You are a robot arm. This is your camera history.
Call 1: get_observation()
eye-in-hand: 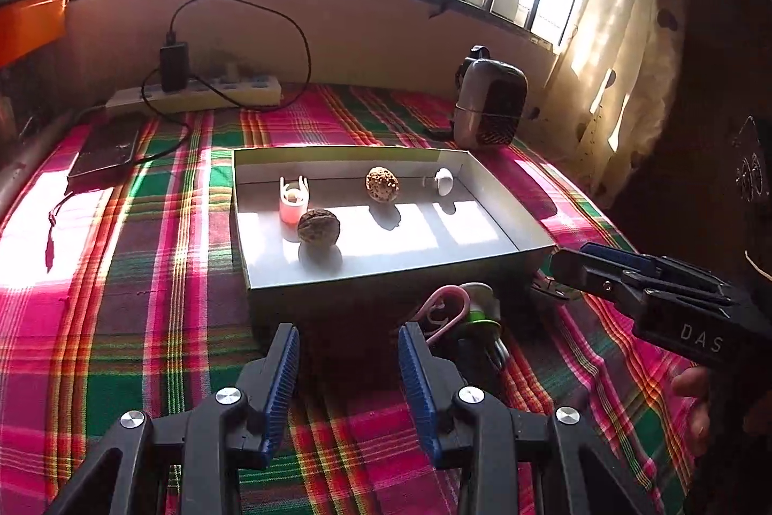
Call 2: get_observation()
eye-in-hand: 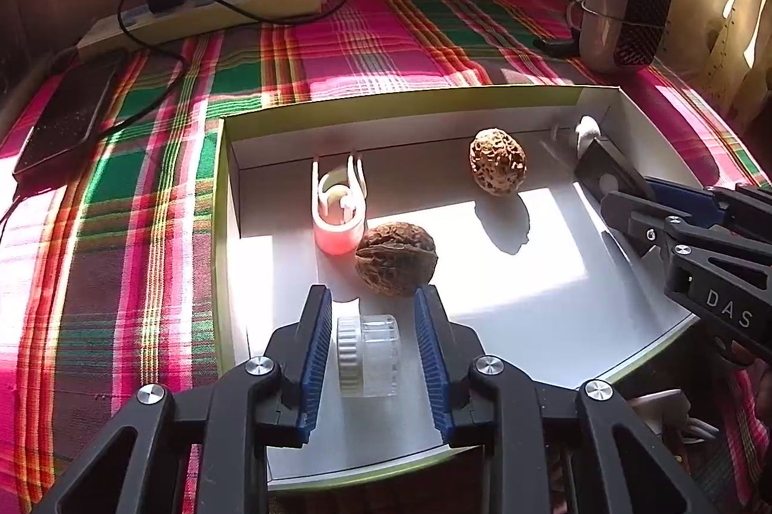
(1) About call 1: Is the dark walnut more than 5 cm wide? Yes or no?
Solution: no
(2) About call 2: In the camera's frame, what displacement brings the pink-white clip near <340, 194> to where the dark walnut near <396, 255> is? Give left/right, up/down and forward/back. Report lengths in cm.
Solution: right 2.1 cm, down 2.2 cm, back 2.3 cm
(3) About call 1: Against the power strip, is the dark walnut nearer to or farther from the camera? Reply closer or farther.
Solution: closer
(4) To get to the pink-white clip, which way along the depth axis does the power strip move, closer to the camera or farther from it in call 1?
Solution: closer
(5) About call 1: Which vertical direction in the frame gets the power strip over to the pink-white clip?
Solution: down
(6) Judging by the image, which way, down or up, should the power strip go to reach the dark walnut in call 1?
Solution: down
